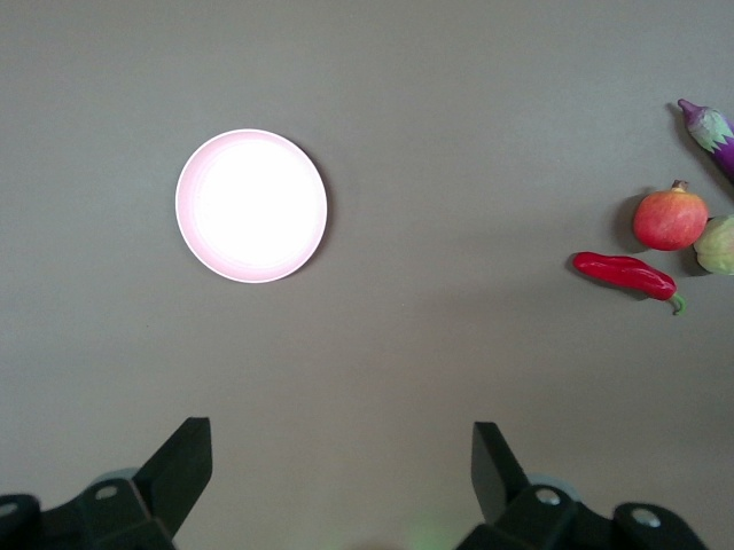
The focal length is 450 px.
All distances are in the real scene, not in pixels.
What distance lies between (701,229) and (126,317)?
77.0 cm

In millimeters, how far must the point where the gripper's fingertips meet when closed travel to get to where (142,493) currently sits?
70

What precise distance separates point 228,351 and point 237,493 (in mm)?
231

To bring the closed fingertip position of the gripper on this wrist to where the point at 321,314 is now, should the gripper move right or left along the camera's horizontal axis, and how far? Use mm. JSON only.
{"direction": "left", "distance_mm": 59}

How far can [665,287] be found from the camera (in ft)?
1.893

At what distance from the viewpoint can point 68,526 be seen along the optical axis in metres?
0.100

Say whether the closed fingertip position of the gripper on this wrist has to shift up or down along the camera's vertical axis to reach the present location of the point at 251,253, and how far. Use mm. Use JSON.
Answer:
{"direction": "up", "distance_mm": 98}

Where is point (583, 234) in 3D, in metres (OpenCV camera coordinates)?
(0.291, -0.062, 0.605)

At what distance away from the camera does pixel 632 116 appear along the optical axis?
576 mm

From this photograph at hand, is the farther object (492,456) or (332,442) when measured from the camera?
(332,442)

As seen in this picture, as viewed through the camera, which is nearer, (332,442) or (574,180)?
(574,180)

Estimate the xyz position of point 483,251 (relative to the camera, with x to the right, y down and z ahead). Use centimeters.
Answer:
(15.5, -3.9, 61.1)

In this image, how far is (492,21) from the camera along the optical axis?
55.7 centimetres

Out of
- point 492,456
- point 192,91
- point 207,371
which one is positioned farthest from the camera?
point 207,371

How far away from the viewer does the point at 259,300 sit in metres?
0.627

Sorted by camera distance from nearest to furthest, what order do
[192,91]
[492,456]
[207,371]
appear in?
[492,456], [192,91], [207,371]

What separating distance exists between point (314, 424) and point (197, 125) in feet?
1.479

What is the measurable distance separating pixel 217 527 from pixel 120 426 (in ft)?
0.715

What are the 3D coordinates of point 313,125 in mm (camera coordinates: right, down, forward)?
(-75, -203, 583)

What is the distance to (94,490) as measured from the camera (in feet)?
0.345

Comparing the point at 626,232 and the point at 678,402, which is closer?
the point at 626,232

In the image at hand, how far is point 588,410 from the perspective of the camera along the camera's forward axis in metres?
0.652

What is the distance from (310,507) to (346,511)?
0.057 m

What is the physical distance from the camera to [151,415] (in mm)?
661

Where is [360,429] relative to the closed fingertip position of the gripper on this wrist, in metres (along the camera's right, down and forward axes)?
(-0.004, 0.160, 0.497)

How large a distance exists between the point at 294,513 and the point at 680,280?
2.183ft

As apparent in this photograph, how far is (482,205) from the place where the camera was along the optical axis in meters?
0.600
